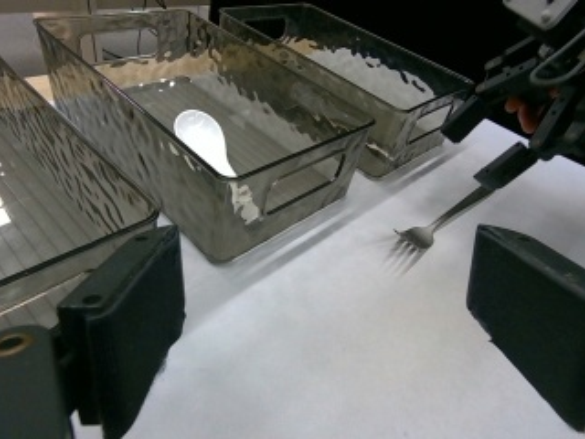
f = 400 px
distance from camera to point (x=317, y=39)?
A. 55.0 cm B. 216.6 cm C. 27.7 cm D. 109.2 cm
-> A
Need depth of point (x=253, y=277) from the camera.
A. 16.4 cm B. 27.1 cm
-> B
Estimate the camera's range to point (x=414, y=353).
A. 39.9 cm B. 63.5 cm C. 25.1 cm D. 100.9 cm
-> C
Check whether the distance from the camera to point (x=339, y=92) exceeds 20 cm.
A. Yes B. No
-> A
